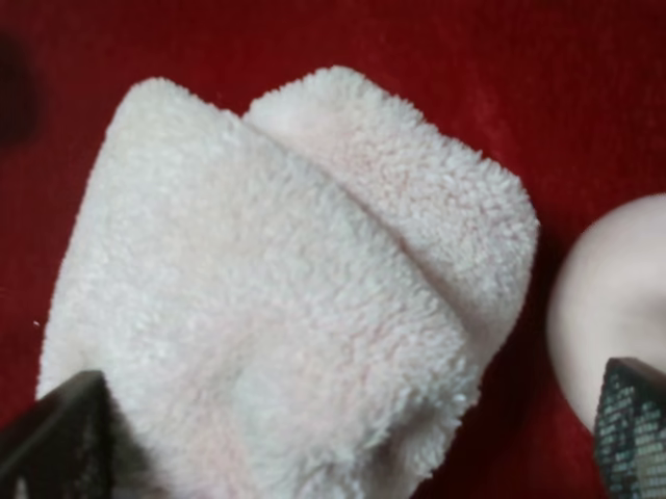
Q1. Who's farther from the camera here, the spot at pixel (244,344) or the spot at pixel (573,388)?
[a] the spot at pixel (573,388) [b] the spot at pixel (244,344)
A1. a

Q2. What's the distance to the spot at pixel (24,248) from the camera position?
[a] 4 inches [b] 7 inches
A2. b

Q3. Which one is closer up, the spot at pixel (597,224) or the spot at pixel (114,180)?
[a] the spot at pixel (114,180) [b] the spot at pixel (597,224)
A3. a

Q4. For this image, determine the depth of the spot at pixel (530,373).
[a] 7 inches [b] 35 inches [c] 16 inches
A4. a

Q5. Could you check if the spot at pixel (456,66) is closer to the camera than 4 inches?
[a] No [b] Yes
A5. a

